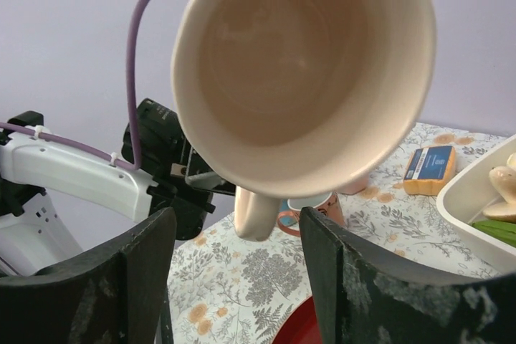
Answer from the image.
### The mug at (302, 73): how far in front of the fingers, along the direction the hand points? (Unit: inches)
2.1 in

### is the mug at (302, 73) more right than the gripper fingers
yes

